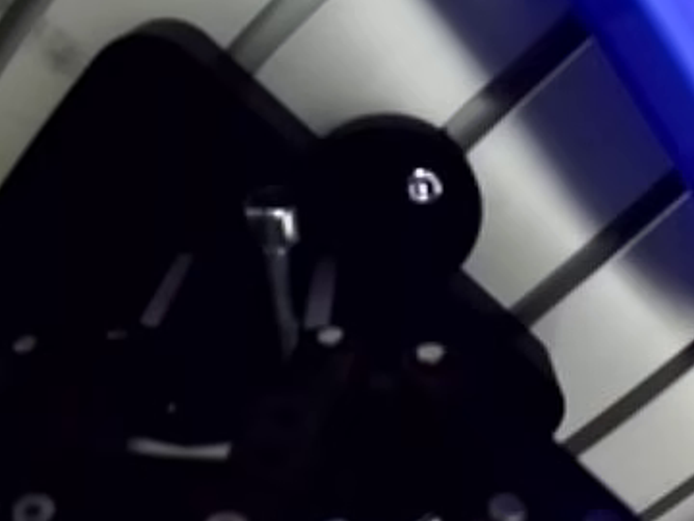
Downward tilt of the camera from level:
63 deg
